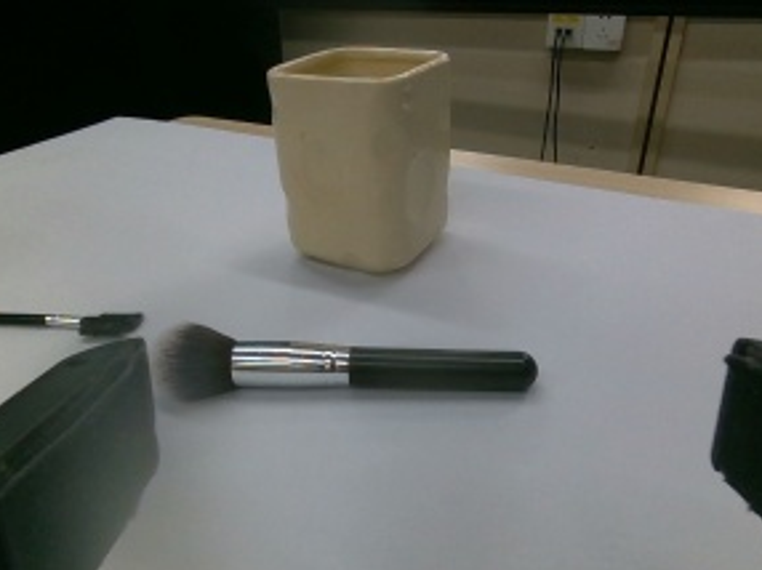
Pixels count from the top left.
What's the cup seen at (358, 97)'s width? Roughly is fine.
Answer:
~10 cm
